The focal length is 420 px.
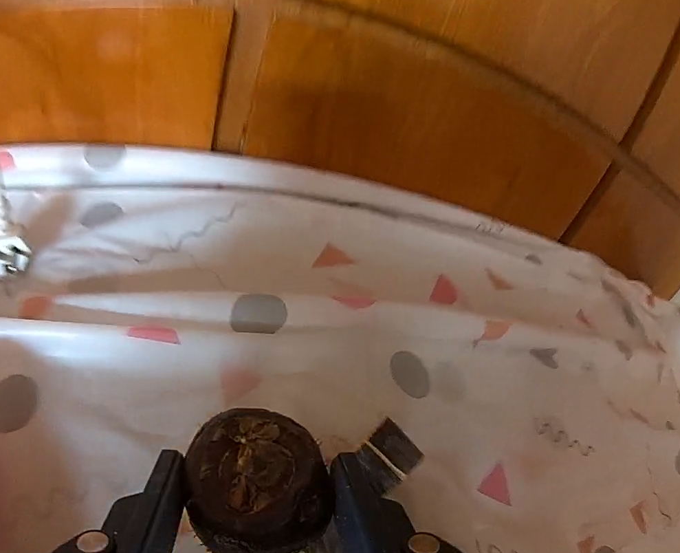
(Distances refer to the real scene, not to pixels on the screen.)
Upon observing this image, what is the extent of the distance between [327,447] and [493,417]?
0.399 ft

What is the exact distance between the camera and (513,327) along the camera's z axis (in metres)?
0.289

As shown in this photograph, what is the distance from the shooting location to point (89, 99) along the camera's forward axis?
252 millimetres

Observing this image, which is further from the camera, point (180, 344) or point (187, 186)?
point (187, 186)

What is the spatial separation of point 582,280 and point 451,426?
31.5 centimetres

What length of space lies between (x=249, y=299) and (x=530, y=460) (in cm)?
20.5

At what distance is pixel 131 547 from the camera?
6.2 cm

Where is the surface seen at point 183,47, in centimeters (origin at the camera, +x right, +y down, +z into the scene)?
(-9.8, -16.6, 25.0)

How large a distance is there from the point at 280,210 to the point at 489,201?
0.215m

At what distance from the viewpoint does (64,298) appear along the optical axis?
0.612 ft

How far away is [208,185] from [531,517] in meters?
0.312

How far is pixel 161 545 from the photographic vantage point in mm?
71

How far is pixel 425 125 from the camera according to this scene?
1.092ft

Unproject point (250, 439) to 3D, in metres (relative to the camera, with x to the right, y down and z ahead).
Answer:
(-0.023, 0.043, 0.104)

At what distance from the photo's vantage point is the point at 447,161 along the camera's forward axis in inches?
14.16

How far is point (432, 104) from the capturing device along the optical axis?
321 millimetres

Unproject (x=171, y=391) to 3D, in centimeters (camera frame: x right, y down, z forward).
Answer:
(-7.8, 5.3, 18.0)

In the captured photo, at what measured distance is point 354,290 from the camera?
283 millimetres

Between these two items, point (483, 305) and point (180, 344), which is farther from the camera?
point (483, 305)

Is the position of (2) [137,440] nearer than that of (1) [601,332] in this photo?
Yes

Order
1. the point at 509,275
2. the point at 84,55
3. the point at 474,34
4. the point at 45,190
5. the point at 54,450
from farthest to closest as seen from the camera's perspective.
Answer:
the point at 509,275
the point at 474,34
the point at 45,190
the point at 84,55
the point at 54,450

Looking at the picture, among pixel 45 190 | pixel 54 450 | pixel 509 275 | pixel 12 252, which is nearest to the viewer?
pixel 54 450
